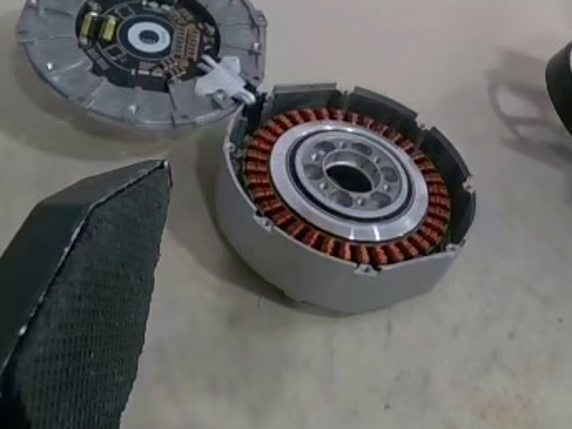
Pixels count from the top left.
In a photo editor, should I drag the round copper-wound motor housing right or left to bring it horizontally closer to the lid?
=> left
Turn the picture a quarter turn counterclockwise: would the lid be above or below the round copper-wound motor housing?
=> below
